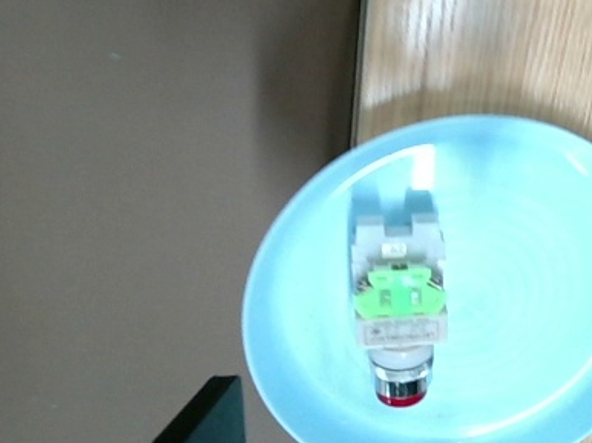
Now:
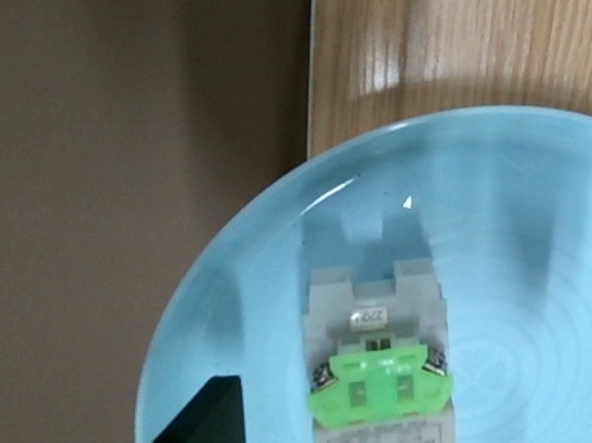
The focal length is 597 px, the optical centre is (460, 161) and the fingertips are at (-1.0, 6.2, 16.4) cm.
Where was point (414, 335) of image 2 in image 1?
[423, 262]
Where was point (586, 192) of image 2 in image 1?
[549, 175]
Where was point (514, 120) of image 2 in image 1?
[496, 124]
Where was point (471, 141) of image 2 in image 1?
[468, 136]
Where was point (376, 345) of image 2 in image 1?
[398, 267]
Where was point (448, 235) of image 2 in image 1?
[450, 198]
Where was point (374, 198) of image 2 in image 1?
[400, 172]
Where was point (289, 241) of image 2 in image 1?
[342, 198]
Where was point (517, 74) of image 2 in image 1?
[502, 91]
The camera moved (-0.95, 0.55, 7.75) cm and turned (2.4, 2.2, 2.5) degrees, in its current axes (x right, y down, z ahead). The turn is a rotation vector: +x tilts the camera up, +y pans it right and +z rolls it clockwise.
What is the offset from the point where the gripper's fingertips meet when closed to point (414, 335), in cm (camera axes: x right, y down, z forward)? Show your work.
Match in image 1: (423, 262)
Lens distortion: small
With the camera's turn undone = (423, 262) rotated by (-2.4, -2.2, -2.5) degrees = (405, 290)
Parallax in y = 290 − 335 = -45 px
Pixels from centre = 290 − 161 = 129 px
Depth = (focal length × move down − pixels from centre × move ahead) / parallax = (597 × 0.55 − 129 × 7.75) / (-45) = (328.35 − 999.75) / (-45) = -671.4 / (-45) = 14.9 cm
Right of the camera = (x − centre x) × depth / focal length = (414 − 460) × 14.9 / 597 = -1.1 cm
Down from the camera = (y − centre y) × depth / focal length = (335 − 161) × 14.9 / 597 = 4.3 cm
From the fingertips = (right, down, depth) − fingertips = (-1.1, 4.3, 14.9) − (-1.0, 6.2, 16.4) = (-0.1, -1.9, -1.5) cm
Between the fingers? no
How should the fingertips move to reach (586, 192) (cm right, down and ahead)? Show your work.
Match in image 1: (549, 175)
Lens distortion: small
With the camera's turn undone = (549, 175) rotated by (-2.4, -2.2, -2.5) degrees = (527, 197)
Parallax in x = 527 − 586 = -59 px
Pixels from centre = 527 − 460 = 67 px
Depth = (focal length × move right − pixels from centre × move ahead) / parallax = (597 × (-0.95) − 67 × 7.75) / (-59) = (-567.15 − 519.25) / (-59) = -1086.4 / (-59) = 18.4 cm
Right of the camera = (x − centre x) × depth / focal length = (586 − 460) × 18.4 / 597 = 3.9 cm
Down from the camera = (y − centre y) × depth / focal length = (192 − 161) × 18.4 / 597 = 1.0 cm
From the fingertips = (right, down, depth) − fingertips = (3.9, 1.0, 18.4) − (-1.0, 6.2, 16.4) = (4.9, -5.2, 2.0) cm
Between the fingers? no
